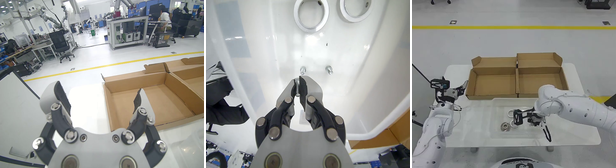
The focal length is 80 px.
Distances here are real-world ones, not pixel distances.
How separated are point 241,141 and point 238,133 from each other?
29.79 inches

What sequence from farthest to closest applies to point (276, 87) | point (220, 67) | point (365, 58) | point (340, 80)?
point (220, 67) → point (276, 87) → point (340, 80) → point (365, 58)

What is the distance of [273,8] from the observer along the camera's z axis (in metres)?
0.11

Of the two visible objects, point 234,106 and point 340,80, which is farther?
point 234,106

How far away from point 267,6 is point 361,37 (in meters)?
0.16

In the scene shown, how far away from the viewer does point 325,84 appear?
0.18 meters

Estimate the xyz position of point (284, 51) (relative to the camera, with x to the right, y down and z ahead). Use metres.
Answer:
(-0.038, -0.059, 0.148)

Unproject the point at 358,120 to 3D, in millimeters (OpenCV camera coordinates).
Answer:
(111, 79, 147)

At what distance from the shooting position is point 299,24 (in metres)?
0.11

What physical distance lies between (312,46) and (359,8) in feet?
0.30

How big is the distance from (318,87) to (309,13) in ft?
0.37

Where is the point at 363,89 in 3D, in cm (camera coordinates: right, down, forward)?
(14.7, 1.7, 18.0)

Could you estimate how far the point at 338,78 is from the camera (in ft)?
0.56

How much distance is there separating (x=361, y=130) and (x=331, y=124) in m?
0.12

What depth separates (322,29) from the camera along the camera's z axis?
0.402 feet

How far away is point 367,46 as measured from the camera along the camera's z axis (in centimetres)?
12.9

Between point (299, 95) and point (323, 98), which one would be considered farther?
point (323, 98)

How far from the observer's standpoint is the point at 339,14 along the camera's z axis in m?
0.11

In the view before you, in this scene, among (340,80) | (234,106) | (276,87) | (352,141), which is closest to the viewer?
(340,80)

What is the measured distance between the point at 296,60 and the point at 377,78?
18.5 cm

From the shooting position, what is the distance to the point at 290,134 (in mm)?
58

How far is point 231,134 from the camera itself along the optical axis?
2270 millimetres

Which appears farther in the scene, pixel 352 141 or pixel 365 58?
pixel 352 141
